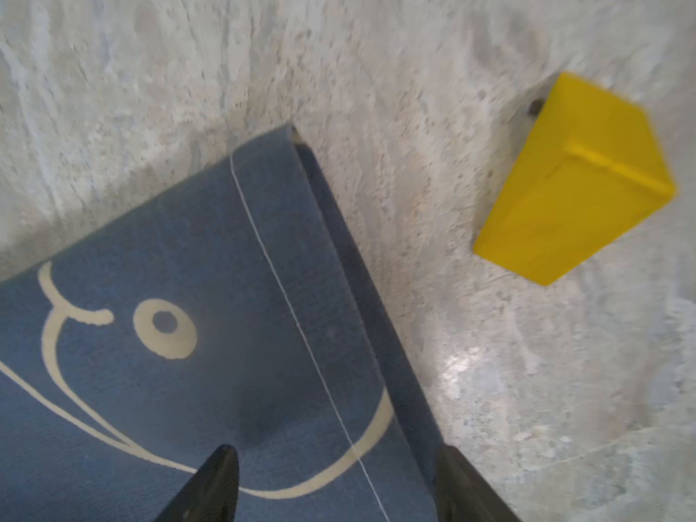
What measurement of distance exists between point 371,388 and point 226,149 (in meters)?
0.09

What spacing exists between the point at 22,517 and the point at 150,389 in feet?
0.30

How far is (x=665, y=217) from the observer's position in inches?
4.32

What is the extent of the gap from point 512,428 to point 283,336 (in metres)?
0.10

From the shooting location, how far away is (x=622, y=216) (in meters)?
0.09

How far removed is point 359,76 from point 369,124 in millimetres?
15

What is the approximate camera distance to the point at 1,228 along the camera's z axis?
123mm

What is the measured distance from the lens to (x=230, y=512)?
0.257 ft

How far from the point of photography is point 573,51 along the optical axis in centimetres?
10.6

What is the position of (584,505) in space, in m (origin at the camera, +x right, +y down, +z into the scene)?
(0.093, 0.090, 0.122)

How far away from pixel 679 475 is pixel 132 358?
0.21m

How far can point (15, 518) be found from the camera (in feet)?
0.41

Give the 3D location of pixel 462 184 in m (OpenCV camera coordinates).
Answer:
(0.039, -0.024, 0.111)

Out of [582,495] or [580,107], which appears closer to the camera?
[580,107]

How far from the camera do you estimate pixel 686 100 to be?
105 millimetres

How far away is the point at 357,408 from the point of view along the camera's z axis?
0.347ft

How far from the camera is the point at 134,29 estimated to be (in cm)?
11.2

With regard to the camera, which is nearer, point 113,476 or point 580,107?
point 580,107

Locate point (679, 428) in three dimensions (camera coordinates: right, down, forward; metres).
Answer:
(0.122, 0.058, 0.117)

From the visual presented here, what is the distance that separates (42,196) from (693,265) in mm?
240
